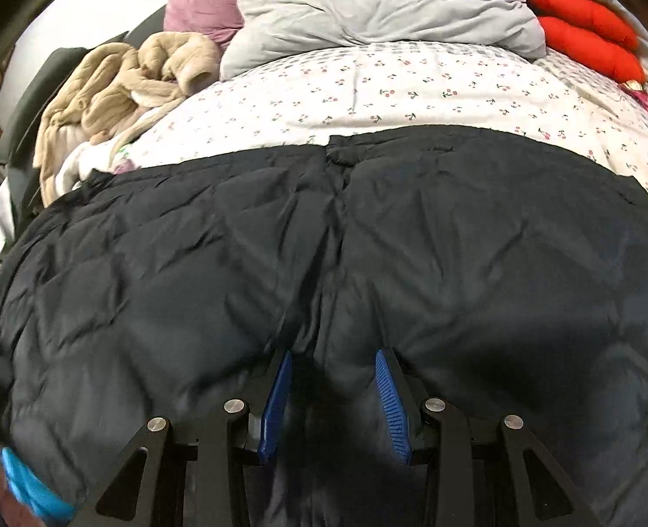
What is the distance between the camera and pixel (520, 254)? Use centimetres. 10.5 centimetres
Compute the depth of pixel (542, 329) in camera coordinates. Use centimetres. 8.8 centimetres
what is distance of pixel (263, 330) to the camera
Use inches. 4.7 inches
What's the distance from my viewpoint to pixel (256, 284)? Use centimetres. 13.1 centimetres
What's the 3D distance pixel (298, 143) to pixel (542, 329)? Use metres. 0.301 metres
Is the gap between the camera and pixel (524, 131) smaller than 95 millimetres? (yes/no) no
